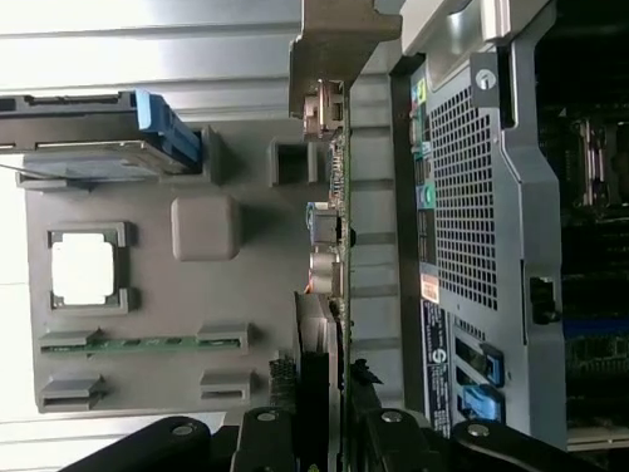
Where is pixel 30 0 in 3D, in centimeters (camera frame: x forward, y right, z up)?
(35.5, -21.1, 17.6)

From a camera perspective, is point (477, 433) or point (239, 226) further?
point (239, 226)

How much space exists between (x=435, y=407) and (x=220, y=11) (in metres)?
0.331

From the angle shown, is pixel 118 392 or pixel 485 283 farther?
pixel 118 392

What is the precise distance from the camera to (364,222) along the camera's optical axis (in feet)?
1.220

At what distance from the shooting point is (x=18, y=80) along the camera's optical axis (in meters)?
0.356

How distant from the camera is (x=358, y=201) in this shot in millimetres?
372

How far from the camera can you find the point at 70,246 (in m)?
0.336

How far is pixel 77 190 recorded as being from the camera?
336 millimetres

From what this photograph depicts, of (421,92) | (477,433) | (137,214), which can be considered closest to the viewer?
(477,433)

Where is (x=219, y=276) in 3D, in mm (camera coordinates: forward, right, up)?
(361, -70, -30)

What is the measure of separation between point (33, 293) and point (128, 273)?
71mm

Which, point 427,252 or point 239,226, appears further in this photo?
point 427,252

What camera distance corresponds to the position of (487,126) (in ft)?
0.763

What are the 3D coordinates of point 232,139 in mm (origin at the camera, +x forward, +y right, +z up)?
(359, -60, 70)

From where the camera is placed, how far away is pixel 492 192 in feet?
0.761

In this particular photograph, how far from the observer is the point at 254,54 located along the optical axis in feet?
1.192

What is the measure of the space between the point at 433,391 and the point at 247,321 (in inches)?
5.67

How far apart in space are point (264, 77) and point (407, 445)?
318 millimetres

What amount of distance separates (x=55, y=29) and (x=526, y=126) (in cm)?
33.4

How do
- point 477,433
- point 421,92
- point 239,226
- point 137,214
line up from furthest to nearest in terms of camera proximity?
point 137,214 > point 421,92 > point 239,226 > point 477,433

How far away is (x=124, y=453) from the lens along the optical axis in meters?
0.089

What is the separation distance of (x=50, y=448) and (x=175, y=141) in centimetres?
27.1
